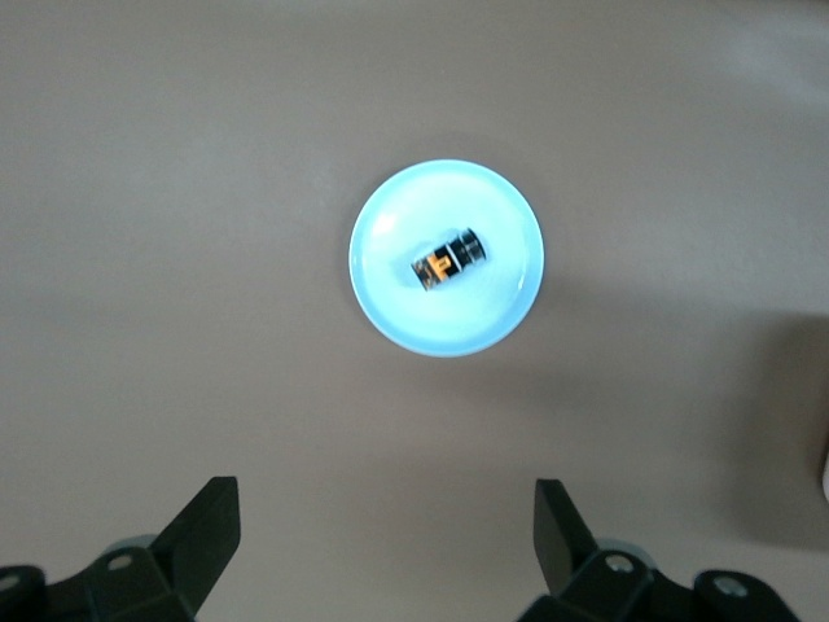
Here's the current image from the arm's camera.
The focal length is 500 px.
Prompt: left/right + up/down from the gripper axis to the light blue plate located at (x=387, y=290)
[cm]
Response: 2.1 centimeters to the left / 5.8 centimeters up

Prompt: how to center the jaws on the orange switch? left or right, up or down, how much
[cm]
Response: 3.7 centimeters to the right / 8.8 centimeters up

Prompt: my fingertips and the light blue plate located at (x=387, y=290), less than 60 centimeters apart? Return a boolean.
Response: true

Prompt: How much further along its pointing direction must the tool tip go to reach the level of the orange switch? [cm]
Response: approx. 30.7 centimeters

